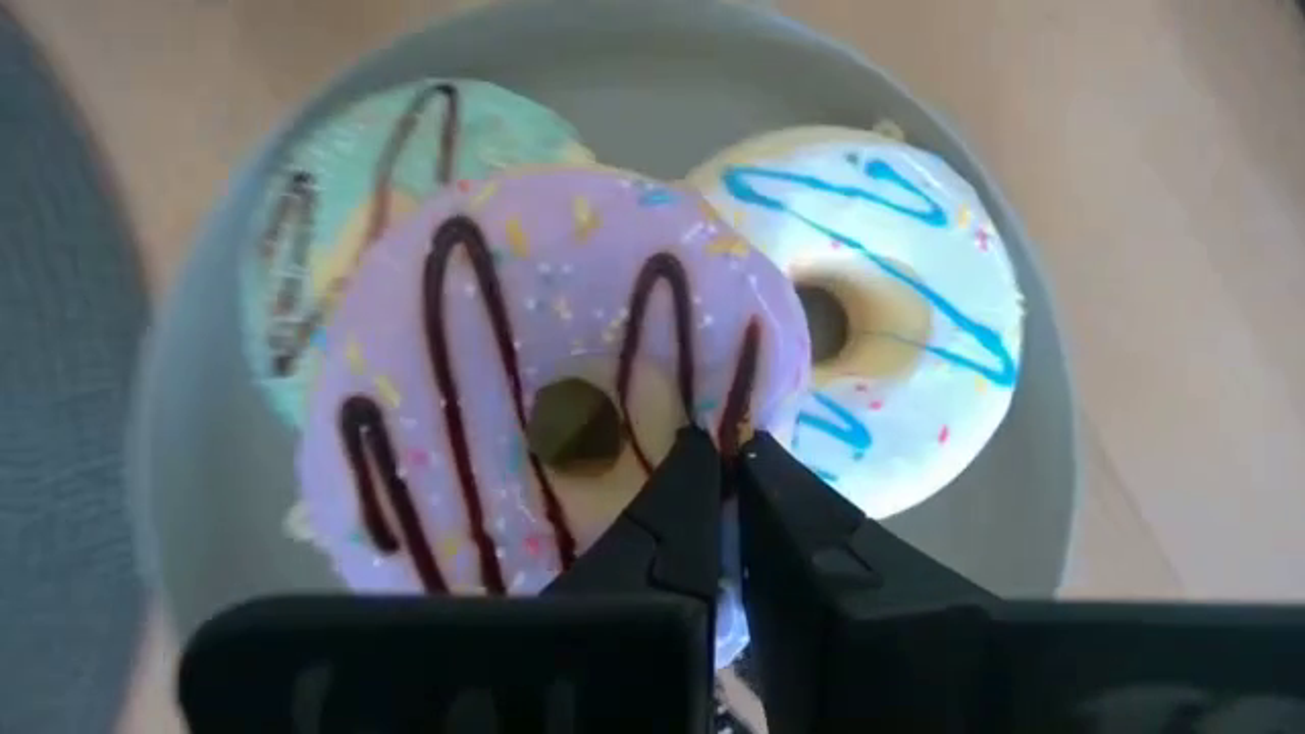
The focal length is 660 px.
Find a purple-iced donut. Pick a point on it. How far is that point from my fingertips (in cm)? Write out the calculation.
Where the fingertips would meet: at (719, 479), depth: about 10.9 cm
Purple-iced donut: at (551, 388), depth: about 11.1 cm
Ahead = object depth - fingertip depth = 11.1 - 10.9 = 0.2 cm
Right of the fingertips: about -2.8 cm
Down from the fingertips: about -1.5 cm
Straight-line distance = sqrt(ahead^2 + right^2 + down^2) = sqrt(0.2^2 + (-2.8)^2 + (-1.5)^2) = 3.2 cm
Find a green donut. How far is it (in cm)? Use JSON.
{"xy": [335, 194], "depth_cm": 12.6}
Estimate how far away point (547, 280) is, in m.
0.110
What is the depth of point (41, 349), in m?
0.154
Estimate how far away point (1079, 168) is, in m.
0.162
